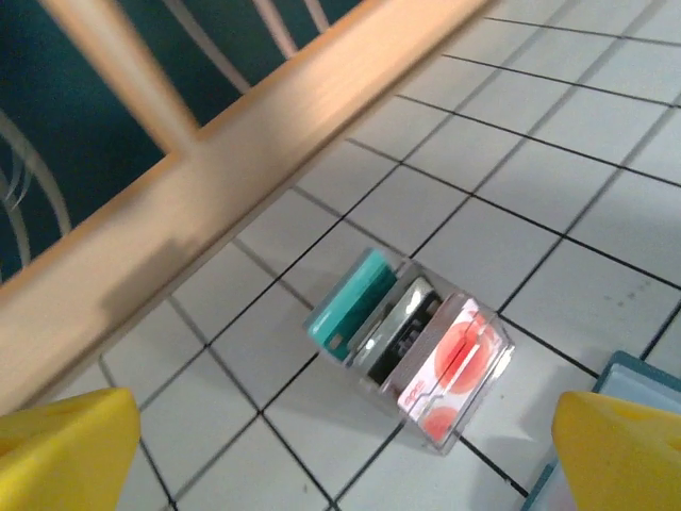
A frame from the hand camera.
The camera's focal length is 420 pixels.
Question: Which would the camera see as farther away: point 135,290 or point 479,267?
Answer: Point 135,290.

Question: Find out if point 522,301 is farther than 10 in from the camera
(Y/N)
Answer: Y.

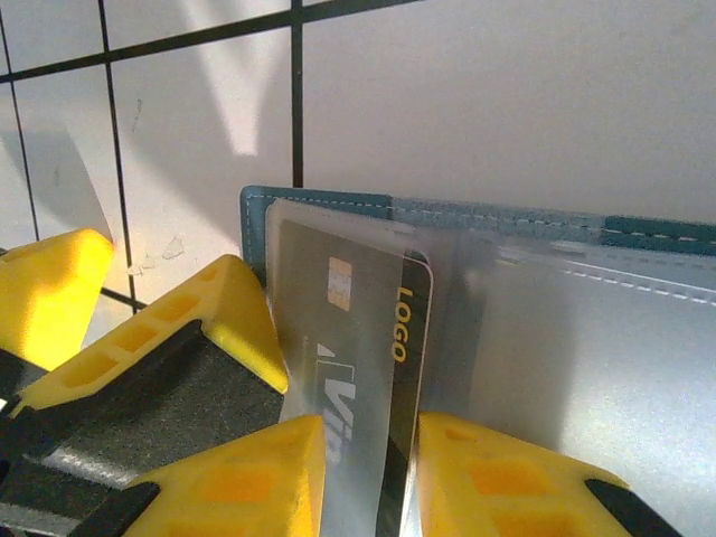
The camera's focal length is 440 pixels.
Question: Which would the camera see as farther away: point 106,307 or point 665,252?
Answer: Point 106,307.

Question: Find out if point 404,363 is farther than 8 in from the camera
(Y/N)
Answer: N.

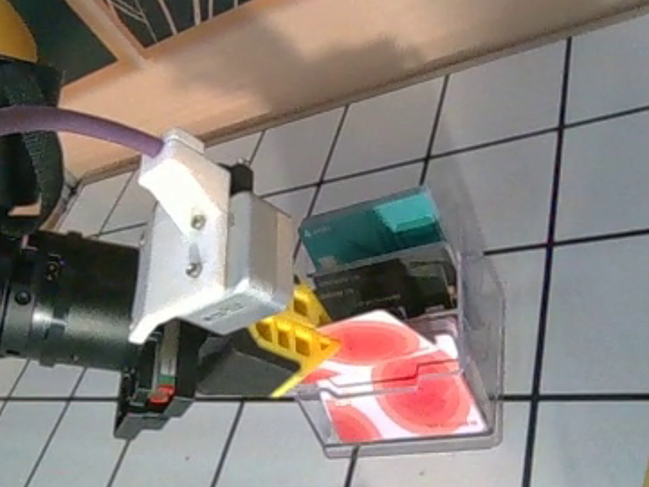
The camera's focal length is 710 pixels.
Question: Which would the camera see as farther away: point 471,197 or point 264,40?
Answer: Point 264,40.

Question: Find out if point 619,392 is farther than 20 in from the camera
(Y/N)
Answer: N.

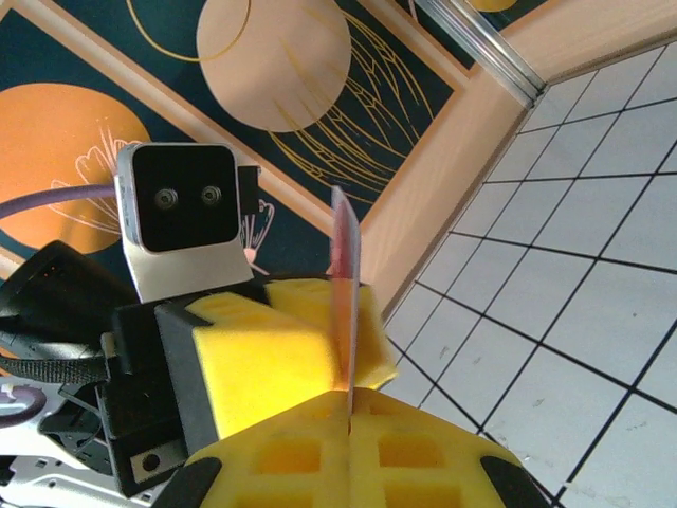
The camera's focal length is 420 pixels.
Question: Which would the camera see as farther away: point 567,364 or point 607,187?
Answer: Point 607,187.

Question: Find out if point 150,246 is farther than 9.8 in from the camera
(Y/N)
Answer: N.

